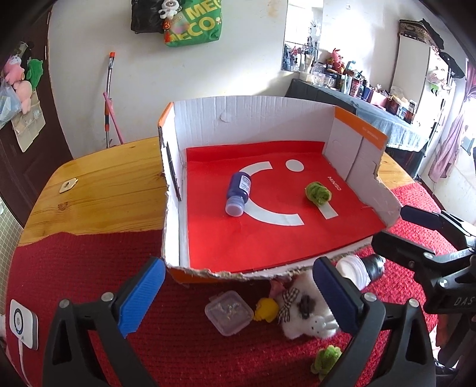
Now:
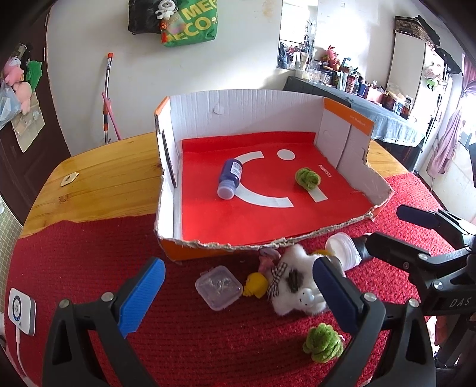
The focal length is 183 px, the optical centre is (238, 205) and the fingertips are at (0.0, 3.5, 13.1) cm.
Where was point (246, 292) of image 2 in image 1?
[257, 317]
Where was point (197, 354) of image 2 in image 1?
[207, 377]
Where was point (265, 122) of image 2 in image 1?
[273, 131]
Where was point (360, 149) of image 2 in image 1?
[371, 163]
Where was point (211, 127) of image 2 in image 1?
[218, 135]
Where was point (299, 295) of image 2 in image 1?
[311, 322]
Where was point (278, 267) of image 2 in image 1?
[290, 293]
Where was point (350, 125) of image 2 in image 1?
[361, 137]
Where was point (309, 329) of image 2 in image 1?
[317, 350]
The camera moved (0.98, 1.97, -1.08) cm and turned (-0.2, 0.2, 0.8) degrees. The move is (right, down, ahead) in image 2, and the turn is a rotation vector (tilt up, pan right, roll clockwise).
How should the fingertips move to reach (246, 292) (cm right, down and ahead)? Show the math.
Same point in image 1: (257, 317)
Lens distortion: too large to triangulate
Depth by eye ≈ 14.6 cm
Right of the camera ≈ 0.7 cm
Down from the camera ≈ 7.6 cm
Offset = (right, down, depth) − fingertips = (0.7, 7.6, 14.6) − (0.0, 3.5, 13.1) = (0.7, 4.1, 1.5) cm
Between the fingers? no
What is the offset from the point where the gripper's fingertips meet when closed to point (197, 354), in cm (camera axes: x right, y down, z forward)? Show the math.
Same point in image 1: (207, 377)
Lens distortion: too large to triangulate
Depth by eye ≈ 11.1 cm
Right of the camera ≈ -3.4 cm
Down from the camera ≈ 12.4 cm
Offset = (right, down, depth) − fingertips = (-3.4, 12.4, 11.1) − (0.0, 3.5, 13.1) = (-3.4, 8.9, -2.0) cm
Between the fingers? no
